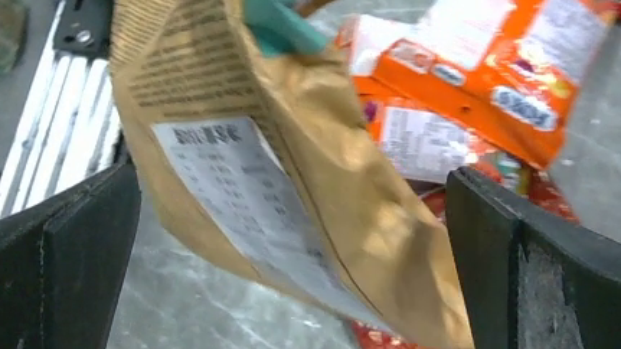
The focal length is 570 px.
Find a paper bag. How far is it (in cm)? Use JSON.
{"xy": [265, 173], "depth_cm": 15.1}
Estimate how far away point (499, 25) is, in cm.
39.4
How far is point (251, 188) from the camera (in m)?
0.159
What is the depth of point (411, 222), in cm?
15.3
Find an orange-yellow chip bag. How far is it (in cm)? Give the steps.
Pixel: (496, 58)
Endpoints: (434, 6), (579, 82)
Apparent size = sqrt((579 - 434)^2 + (82 - 6)^2) = 164 px
True size ≈ 11.2 cm
Depth = focal length * true size / apparent size = 570 * 11.2 / 164 = 38.9 cm
